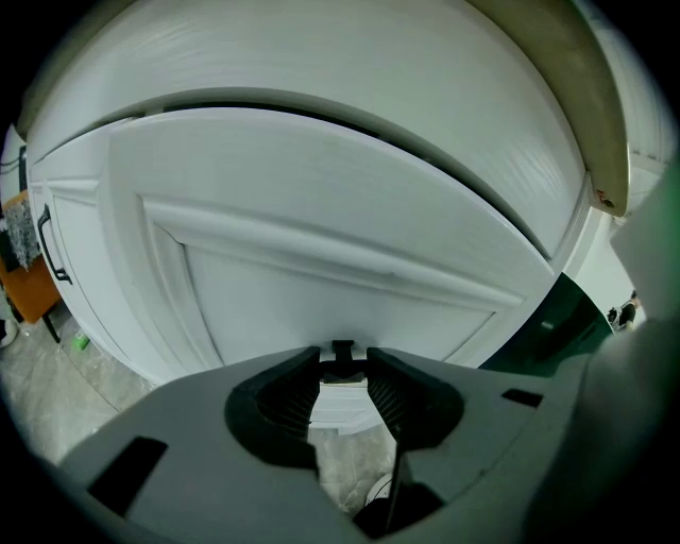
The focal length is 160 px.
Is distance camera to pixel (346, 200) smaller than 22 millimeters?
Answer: nope
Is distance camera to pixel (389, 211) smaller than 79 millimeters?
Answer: yep
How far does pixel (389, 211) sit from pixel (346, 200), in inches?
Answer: 0.7 inches
